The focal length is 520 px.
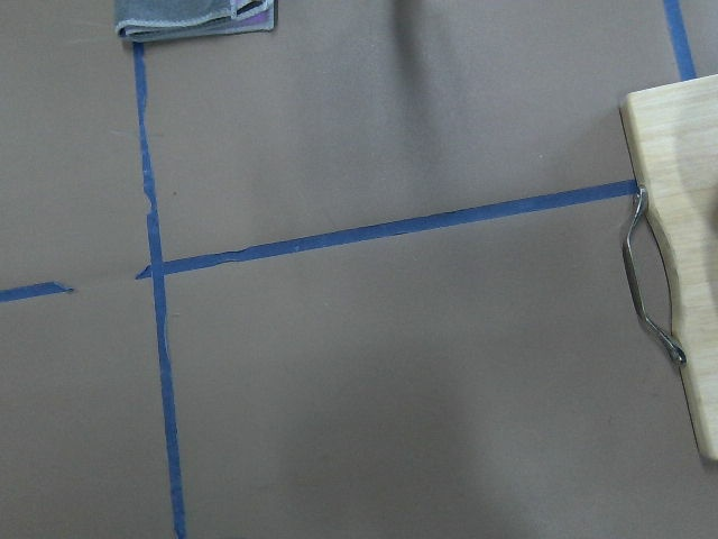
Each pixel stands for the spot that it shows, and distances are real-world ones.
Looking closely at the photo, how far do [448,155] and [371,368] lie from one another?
165mm

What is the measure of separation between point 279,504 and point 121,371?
15.9cm

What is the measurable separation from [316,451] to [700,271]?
11.14 inches

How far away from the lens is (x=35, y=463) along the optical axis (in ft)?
1.340

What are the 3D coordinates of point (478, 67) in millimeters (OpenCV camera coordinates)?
(87, -147, 381)

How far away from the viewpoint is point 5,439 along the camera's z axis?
0.415 m

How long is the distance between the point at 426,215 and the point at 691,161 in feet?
0.573

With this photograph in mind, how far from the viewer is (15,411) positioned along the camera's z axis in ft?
1.364

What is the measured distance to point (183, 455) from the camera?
0.389 m

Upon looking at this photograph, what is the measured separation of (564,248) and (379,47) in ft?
0.666

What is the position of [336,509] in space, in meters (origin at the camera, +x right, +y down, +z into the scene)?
(-0.017, 0.171, 0.367)

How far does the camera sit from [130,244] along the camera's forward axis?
413mm

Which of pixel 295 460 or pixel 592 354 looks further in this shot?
pixel 295 460

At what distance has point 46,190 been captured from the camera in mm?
431

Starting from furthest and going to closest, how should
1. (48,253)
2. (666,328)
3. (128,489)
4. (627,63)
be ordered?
(48,253) > (128,489) > (627,63) > (666,328)

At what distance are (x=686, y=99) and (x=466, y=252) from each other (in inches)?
6.85

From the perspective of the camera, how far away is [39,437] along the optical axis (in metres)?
0.410

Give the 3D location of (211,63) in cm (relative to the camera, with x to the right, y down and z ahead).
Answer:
(-12.0, -16.4, 41.7)

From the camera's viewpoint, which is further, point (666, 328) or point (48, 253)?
point (48, 253)

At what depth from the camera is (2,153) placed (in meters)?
0.442

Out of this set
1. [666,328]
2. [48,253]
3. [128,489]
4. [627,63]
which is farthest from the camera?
[48,253]

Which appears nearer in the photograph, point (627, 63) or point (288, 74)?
point (627, 63)

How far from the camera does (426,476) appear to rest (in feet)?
1.179
